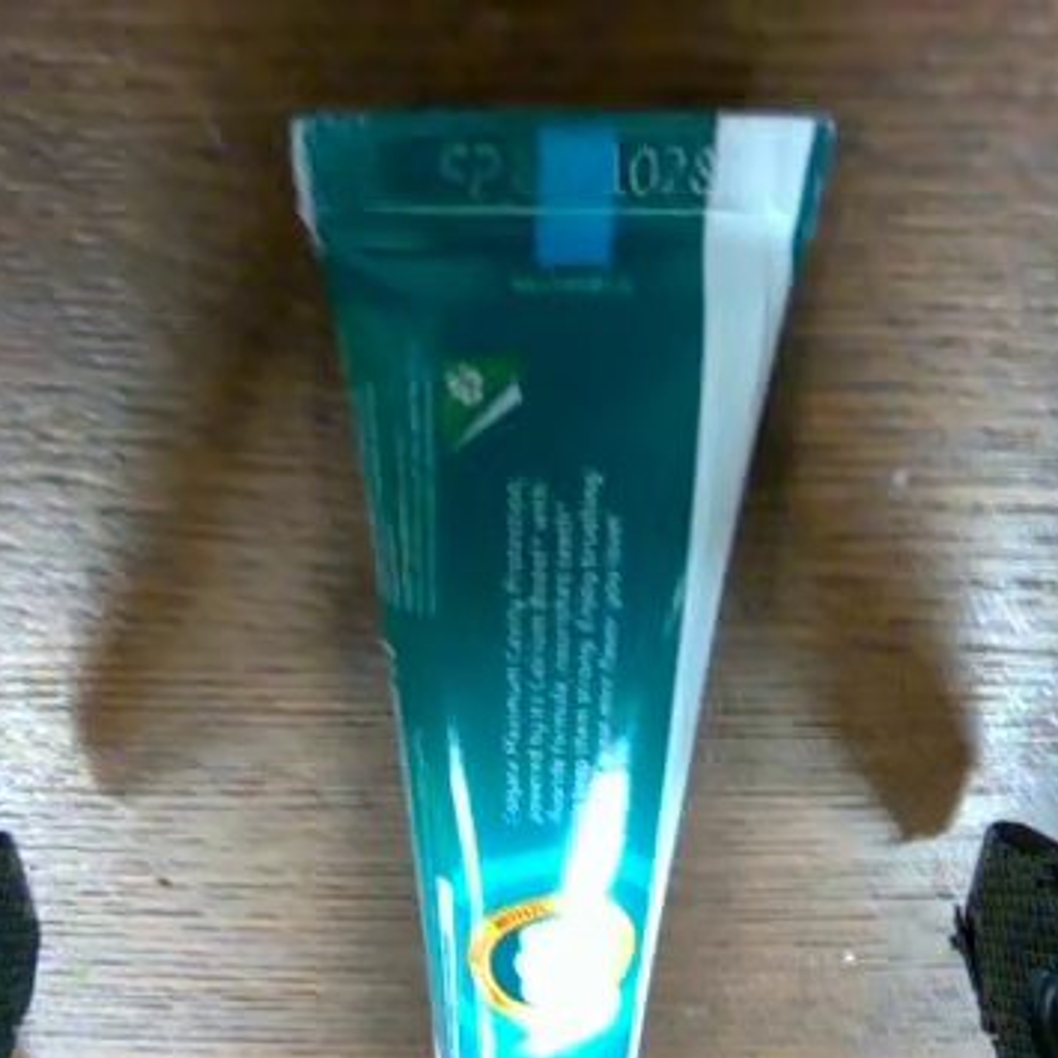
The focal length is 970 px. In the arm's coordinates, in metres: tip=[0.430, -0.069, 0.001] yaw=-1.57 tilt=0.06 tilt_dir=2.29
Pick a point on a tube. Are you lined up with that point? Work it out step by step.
Tube: pixel (555, 248)
Going straight down, the gripper lands at: (501, 881)
Offset right in the picture ~ 0.004 m
Offset up in the picture ~ 0.061 m
Picture right, in the arm's axes = (cos(yaw), sin(yaw)) = (cos(-1.57), sin(-1.57)) = (0.001, -1.000)
Picture up, in the arm's axes = (-sin(yaw), cos(yaw)) = (1.000, 0.001)
Move = offset right * picture right + offset up * picture up = 0.004 * (0.001, -1.000) + 0.061 * (1.000, 0.001) = (0.061, -0.004) m
New position = tip + move = (0.430, -0.069) + (0.061, -0.004) = (0.491, -0.073) m
Distance to move = sqrt(0.061**2 + (-0.004)**2) = 0.061 m
Lined up (within 0.02 m)? 0.061 >= 0.02, so no
